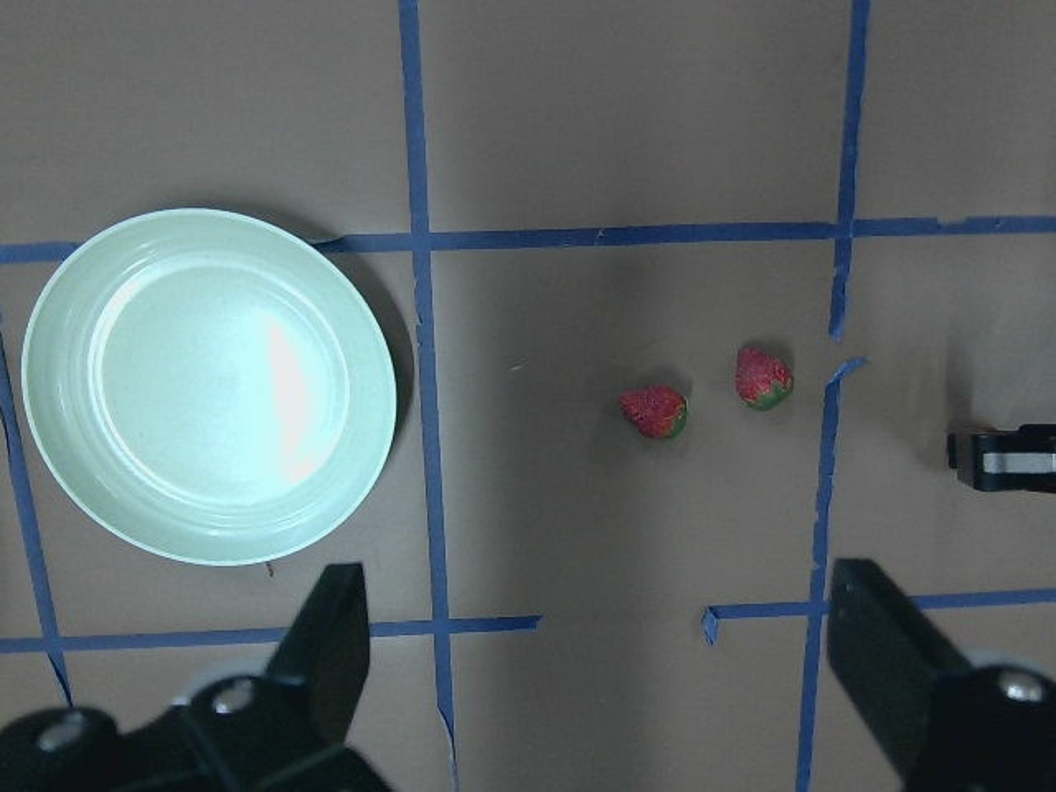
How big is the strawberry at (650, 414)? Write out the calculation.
Physical size ≈ 3.2 cm
Opposite edges: (628, 419), (685, 407)
Apparent size = √((685 − 628)² + (419 − 407)²) = 58 px
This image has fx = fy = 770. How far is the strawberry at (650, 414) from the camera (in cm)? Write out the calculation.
Depth = focal length × physical size ÷ apparent size = 770 × 3.2 ÷ 58 = 42.5 cm
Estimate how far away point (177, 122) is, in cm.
40.4
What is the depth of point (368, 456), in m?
0.434
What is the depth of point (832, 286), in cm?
44.4
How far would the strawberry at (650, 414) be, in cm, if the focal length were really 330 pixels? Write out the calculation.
Depth = focal length × physical size ÷ apparent size = 330 × 3.2 ÷ 58 = 18.2 cm
